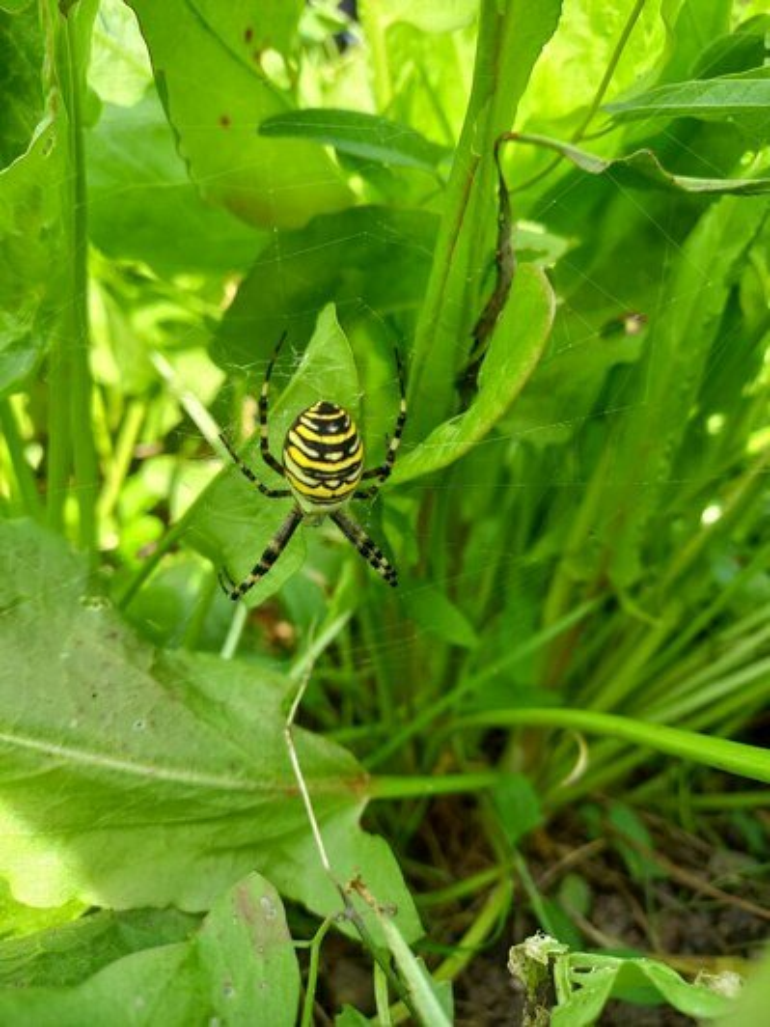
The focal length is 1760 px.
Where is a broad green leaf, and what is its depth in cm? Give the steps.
Pixel: (236, 499)
Opposite edges: (228, 568), (332, 309)
Span in the image = √((332 − 228)² + (568 − 309)²) = 279 px
Real span ≈ 3.6 cm
Depth = focal length × real span / span in the image = 1760 × 3.6 / 279 = 22.7 cm
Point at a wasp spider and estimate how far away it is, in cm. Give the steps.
Pixel: (319, 477)
Opposite edges: (240, 597), (396, 350)
Span in the image = √((396 − 240)² + (597 − 350)²) = 292 px
Real span ≈ 4.0 cm
Depth = focal length × real span / span in the image = 1760 × 4.0 / 292 = 24.1 cm
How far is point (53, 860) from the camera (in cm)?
22.1
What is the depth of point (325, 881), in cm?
23.0
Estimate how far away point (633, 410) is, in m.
0.246
